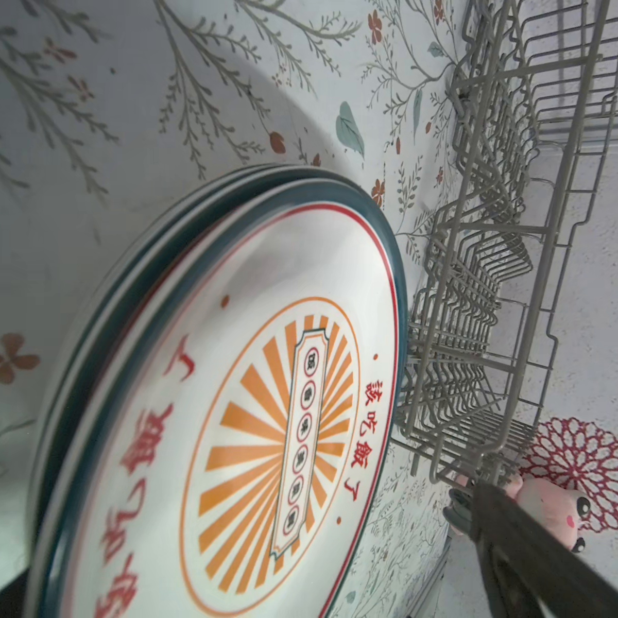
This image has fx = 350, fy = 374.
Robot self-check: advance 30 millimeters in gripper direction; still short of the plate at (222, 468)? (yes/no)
no
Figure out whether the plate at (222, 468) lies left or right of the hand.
left
